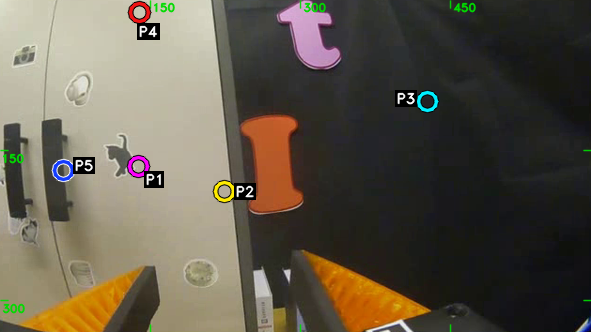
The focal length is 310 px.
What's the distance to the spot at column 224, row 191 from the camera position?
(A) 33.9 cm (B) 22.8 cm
A
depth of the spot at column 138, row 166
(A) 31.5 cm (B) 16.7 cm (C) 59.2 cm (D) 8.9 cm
A
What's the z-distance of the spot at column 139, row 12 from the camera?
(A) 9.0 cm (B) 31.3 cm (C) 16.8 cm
B
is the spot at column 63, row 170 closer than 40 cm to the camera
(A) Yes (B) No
A
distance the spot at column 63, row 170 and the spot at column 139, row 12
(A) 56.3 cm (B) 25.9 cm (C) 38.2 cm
B
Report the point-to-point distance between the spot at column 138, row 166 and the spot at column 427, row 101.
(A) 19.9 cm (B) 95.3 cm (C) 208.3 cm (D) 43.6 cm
B
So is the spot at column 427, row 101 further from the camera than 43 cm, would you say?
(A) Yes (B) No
A
